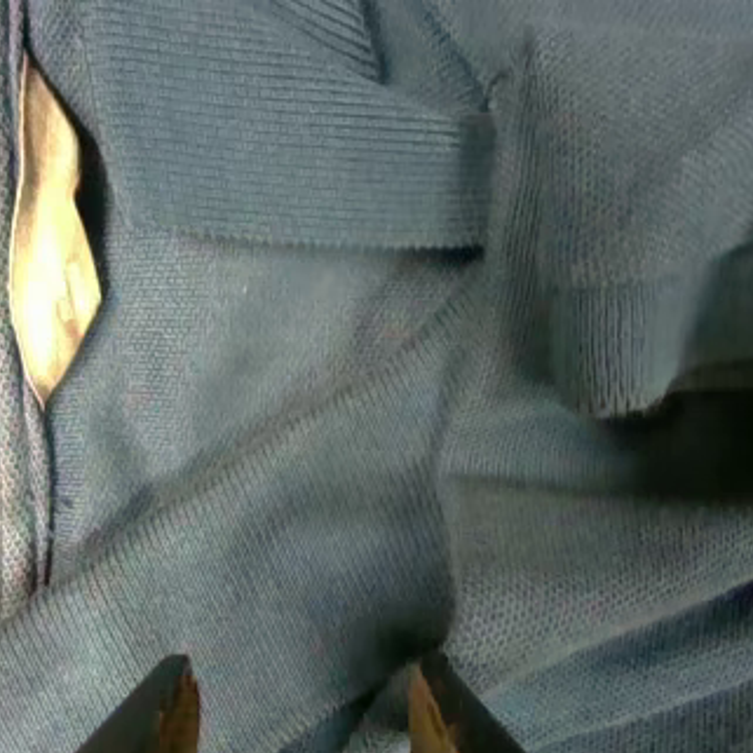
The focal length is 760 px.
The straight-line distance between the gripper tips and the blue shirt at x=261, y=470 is 1.6 inches.
